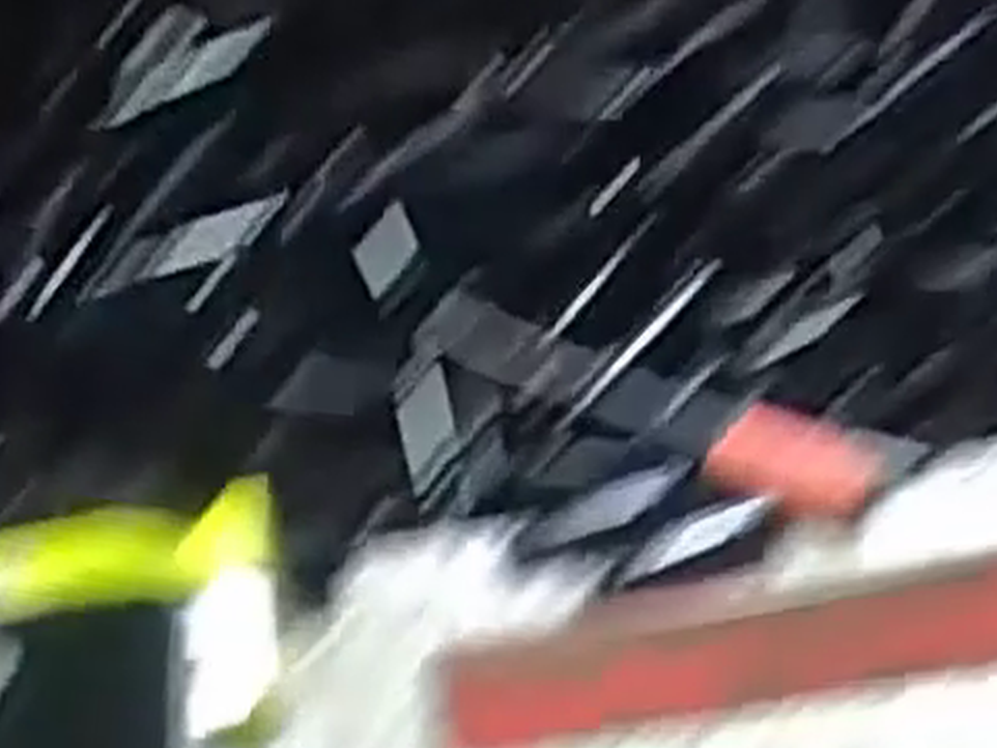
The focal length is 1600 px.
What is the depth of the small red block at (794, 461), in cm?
53.0
